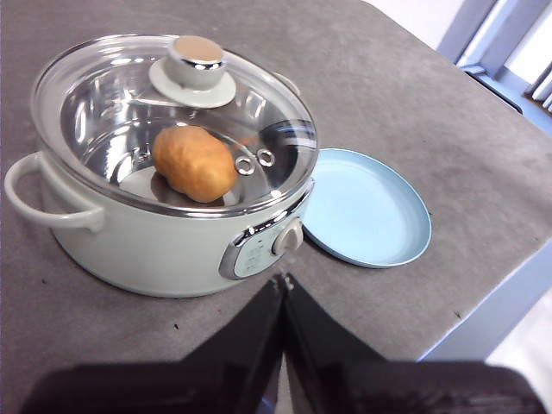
Is it accurate to tell a viewer of this photo that the knob near (290, 237) sits on the left side of the golden-brown potato near (194, 161)?
Answer:
no
To push the knob near (290, 237) toward the golden-brown potato near (194, 161), which side of the knob near (290, 237) does my hand go on, left or right, from the camera's view?
Answer:
right
Which side of centre would the lid near (100, 112) appear on in a copy of this photo wrongly mirrored left-to-right once, left or right?
Answer:
right
If pixel rows were numbered from the bottom of the photo upward, which of the knob near (290, 237) or the lid near (100, 112) would sit on a higher-numbered row?
Answer:
the lid
